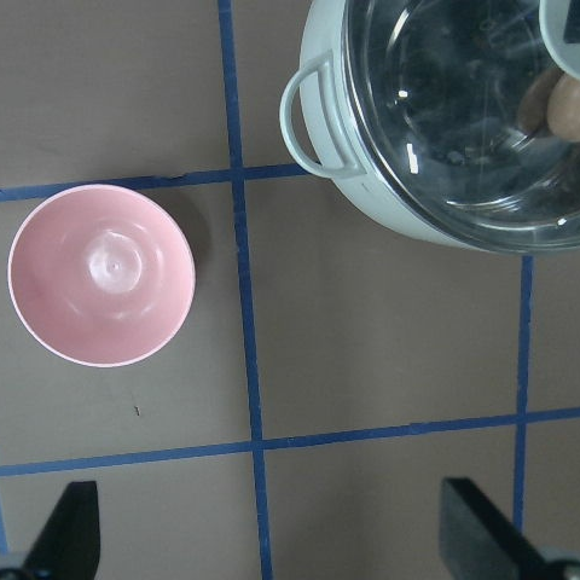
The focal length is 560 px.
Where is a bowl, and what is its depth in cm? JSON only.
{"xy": [102, 268], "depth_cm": 44.9}
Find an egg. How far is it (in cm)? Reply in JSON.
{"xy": [576, 102], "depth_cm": 37.6}
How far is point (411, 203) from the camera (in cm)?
32.7
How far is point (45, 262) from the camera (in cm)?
42.8
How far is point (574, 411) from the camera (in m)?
0.50
